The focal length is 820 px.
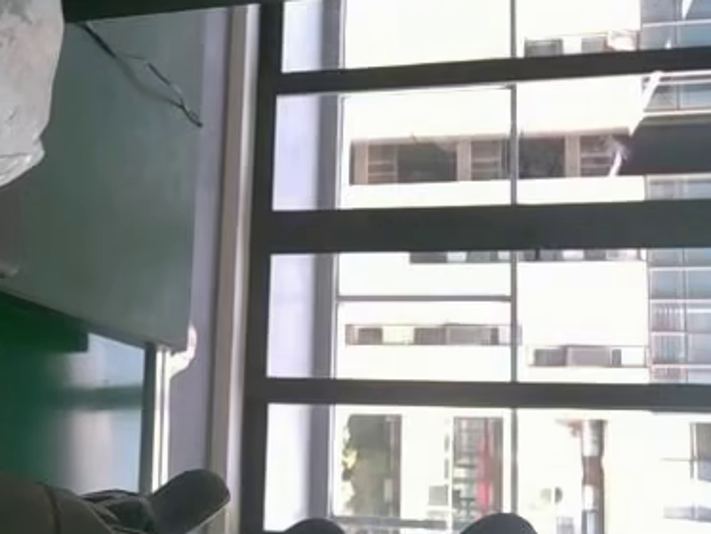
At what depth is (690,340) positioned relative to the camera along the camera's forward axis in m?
2.506

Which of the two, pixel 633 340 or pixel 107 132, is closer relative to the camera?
pixel 107 132

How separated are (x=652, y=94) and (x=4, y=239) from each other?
258.7cm

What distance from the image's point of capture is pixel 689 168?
2.609 m

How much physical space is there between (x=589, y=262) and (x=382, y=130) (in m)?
0.870

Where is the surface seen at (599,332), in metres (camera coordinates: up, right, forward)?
(-0.210, 0.762, 2.600)

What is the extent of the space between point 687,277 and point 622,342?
0.272m

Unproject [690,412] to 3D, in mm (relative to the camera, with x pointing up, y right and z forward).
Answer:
(-436, 993, 2449)

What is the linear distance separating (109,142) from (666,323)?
225.9 centimetres

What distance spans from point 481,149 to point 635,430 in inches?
41.35

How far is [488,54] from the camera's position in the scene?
2.909 m

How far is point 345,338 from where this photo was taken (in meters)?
2.853

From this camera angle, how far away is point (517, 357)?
8.768 feet

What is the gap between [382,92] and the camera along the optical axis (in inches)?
117.27

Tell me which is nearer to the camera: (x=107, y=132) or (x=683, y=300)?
(x=107, y=132)

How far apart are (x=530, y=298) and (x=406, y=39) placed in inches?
41.33

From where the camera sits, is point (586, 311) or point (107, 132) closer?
point (107, 132)

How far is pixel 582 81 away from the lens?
9.115 ft

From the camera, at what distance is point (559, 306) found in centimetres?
265.6

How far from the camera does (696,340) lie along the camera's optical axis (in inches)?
98.44

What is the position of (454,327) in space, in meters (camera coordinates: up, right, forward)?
(-0.203, 0.326, 2.742)
